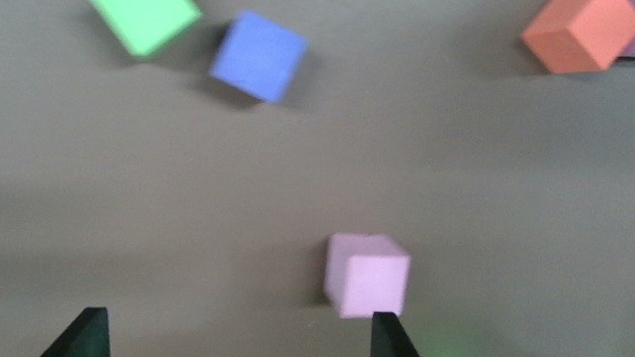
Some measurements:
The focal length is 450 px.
Laying a cloth over one half of the frame, right or left, which half leaves the orange block at column 582, row 29 uncovered?
left
If I stand where the camera is, which way do I move my hand to go from the orange block at column 582, row 29 to the pink block at column 366, row 275, left or right?
left
If the pink block at column 366, row 275 and the blue cube at column 259, row 56 were swept rightward together in the camera's view, which of the blue cube at column 259, row 56 or the pink block at column 366, row 275 would be at the back, liable to be bumped from behind?
the blue cube
